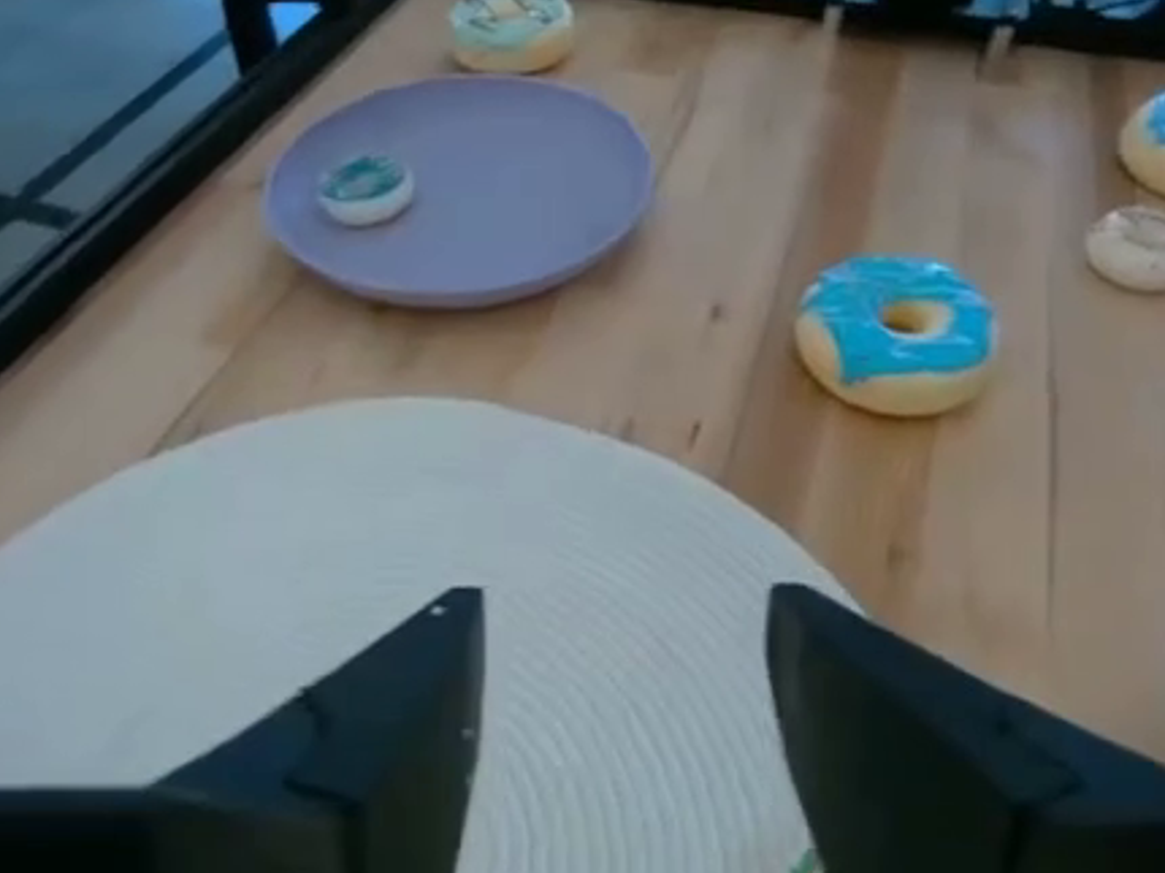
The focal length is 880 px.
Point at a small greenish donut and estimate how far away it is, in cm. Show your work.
Position in the image: (364, 188)
Edges: (321, 191), (413, 191)
Span in the image = 413 - 321 = 92 px
True span ≈ 4.7 cm
Distance from the camera = focal length * true span / span in the image = 880 * 4.7 / 92 = 45.0 cm
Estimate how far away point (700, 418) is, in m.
0.366
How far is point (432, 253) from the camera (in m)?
0.431
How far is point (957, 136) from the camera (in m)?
0.501
